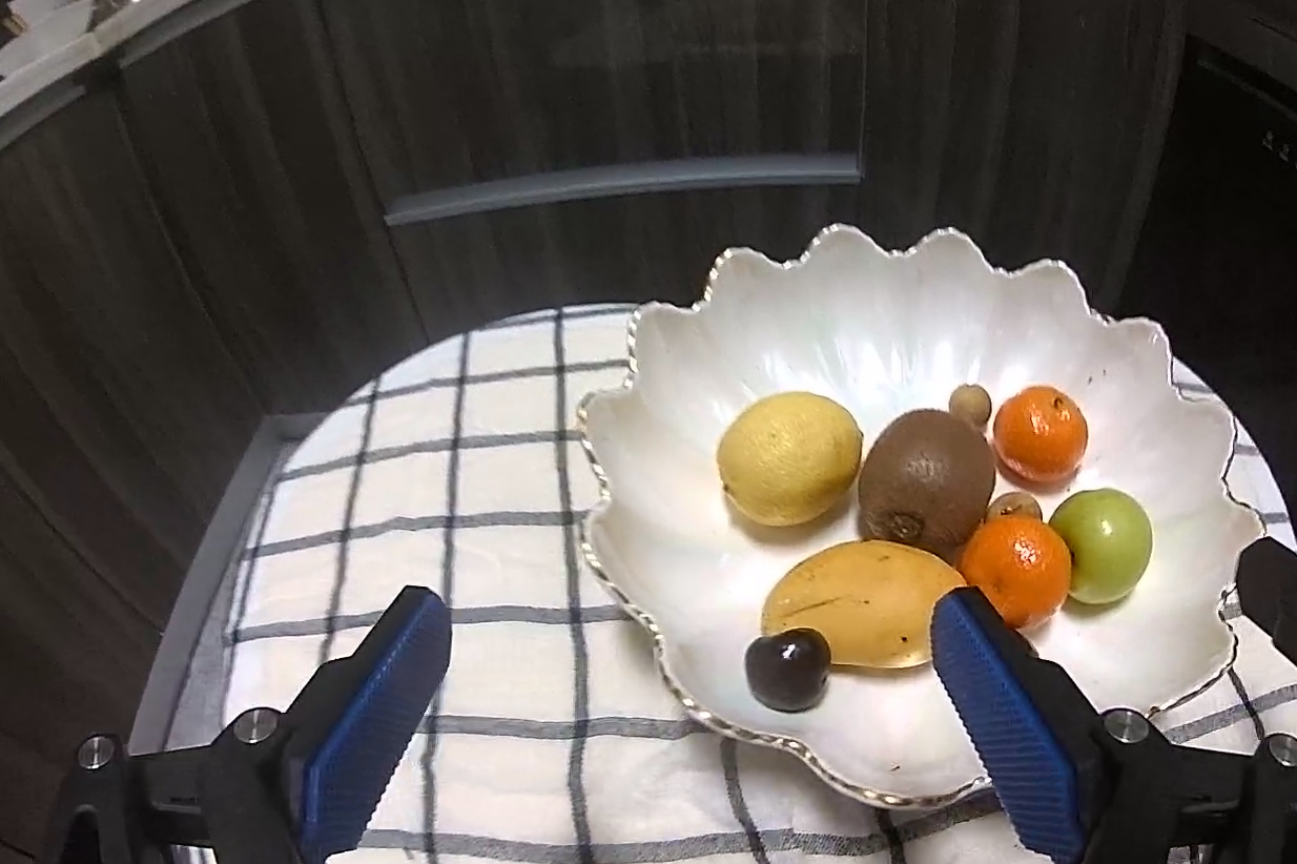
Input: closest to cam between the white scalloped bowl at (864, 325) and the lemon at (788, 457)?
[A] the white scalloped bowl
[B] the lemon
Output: [B]
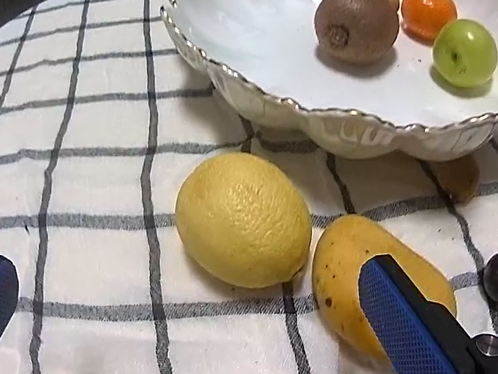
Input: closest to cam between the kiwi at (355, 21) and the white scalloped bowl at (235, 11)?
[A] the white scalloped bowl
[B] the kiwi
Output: [B]
